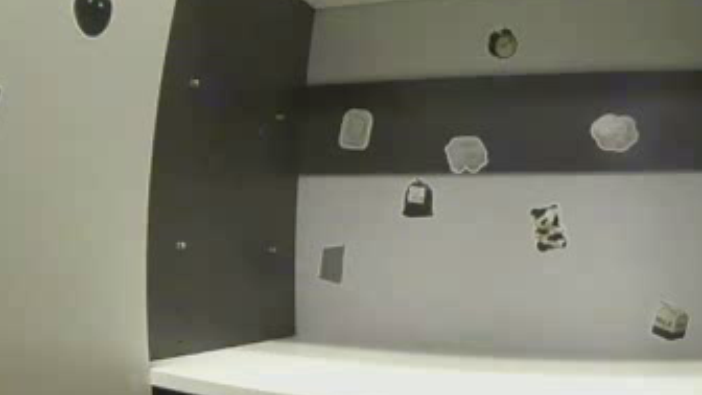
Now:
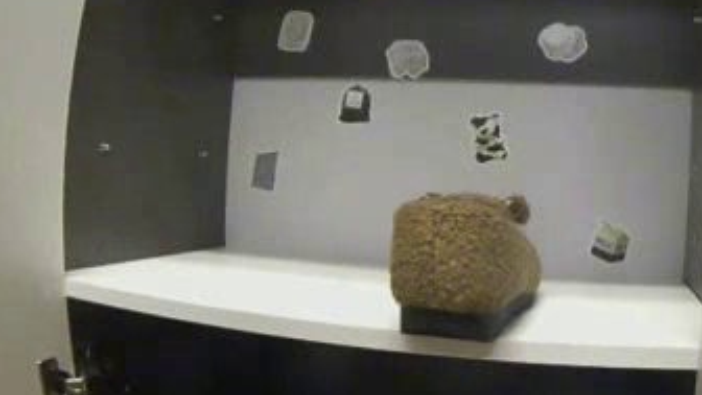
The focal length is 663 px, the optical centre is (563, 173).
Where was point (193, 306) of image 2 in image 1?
[268, 392]
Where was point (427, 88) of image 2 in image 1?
[486, 182]
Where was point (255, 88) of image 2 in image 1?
[320, 186]
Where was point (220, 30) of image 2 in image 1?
[282, 129]
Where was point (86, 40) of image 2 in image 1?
[159, 142]
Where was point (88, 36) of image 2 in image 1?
[161, 138]
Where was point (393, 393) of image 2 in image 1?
out of view
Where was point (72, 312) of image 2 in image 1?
out of view
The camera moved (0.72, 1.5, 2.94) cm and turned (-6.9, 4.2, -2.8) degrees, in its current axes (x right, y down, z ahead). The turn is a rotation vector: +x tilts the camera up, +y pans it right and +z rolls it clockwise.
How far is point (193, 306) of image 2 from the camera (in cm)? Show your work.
Same point in image 1: (268, 392)
Lens distortion: too large to triangulate
Estimated depth ~ 36.9 cm
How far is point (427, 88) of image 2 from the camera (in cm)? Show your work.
Same point in image 1: (486, 182)
Lens distortion: too large to triangulate
Estimated depth ~ 67.6 cm
